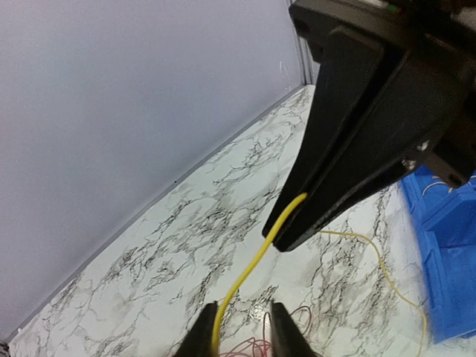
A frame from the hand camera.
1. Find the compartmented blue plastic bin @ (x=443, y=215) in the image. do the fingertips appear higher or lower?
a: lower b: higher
a
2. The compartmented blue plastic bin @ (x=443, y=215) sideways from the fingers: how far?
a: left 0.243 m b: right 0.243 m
b
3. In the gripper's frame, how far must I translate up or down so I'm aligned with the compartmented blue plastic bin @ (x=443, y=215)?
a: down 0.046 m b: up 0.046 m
a
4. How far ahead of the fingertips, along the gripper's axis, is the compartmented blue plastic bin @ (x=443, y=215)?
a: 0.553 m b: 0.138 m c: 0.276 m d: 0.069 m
b
